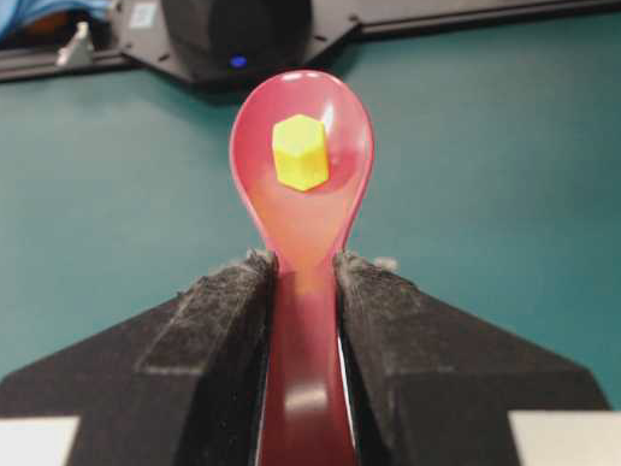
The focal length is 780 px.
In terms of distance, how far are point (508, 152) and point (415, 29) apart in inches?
6.95

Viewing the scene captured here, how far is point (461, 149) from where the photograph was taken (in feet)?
1.898

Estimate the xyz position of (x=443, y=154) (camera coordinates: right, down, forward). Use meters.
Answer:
(0.098, -0.058, 0.576)

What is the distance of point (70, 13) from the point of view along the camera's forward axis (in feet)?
2.420

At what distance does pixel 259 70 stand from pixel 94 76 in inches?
5.72

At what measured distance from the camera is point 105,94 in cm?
65.2

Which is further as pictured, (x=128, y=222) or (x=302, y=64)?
(x=302, y=64)

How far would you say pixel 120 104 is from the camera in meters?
0.641

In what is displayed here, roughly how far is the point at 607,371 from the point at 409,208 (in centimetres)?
17.0

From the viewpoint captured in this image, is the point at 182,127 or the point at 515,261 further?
the point at 182,127

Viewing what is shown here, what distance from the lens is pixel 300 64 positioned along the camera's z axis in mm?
647

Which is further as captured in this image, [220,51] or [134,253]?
[220,51]

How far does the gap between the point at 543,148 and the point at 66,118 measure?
37.2 cm

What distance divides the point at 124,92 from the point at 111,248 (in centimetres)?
18.4

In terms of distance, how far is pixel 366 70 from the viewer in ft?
2.162

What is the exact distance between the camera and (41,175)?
58.1 cm

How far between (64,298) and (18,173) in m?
0.138

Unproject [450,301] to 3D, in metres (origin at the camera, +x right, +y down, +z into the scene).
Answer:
(0.086, 0.042, 0.478)

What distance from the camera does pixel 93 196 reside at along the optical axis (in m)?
0.561

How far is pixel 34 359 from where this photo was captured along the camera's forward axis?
1.512 ft

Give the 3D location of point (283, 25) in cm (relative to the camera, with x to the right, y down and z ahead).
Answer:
(-2.3, -17.5, 66.5)
